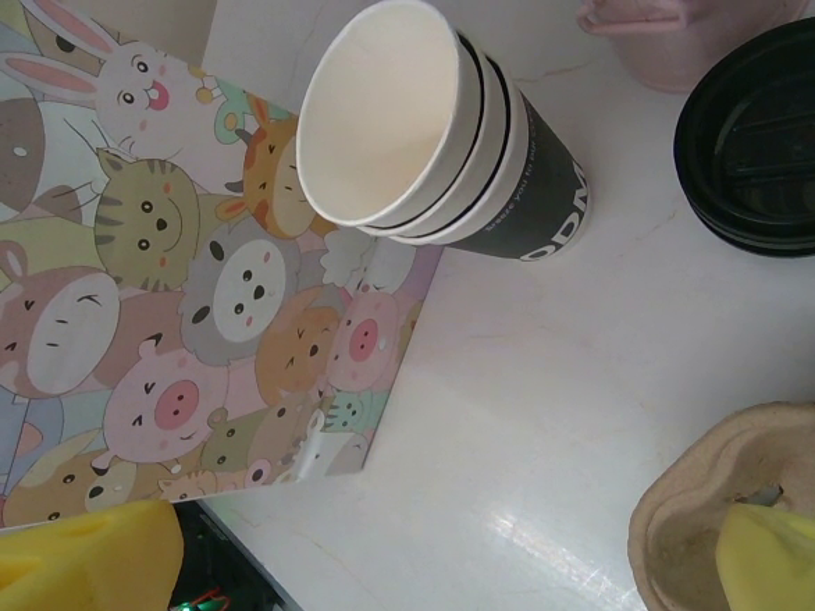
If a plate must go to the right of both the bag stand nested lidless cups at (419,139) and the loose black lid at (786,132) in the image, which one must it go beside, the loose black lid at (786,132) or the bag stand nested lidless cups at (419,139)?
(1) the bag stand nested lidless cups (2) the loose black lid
2

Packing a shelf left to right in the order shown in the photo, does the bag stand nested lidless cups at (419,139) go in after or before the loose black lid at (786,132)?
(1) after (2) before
2

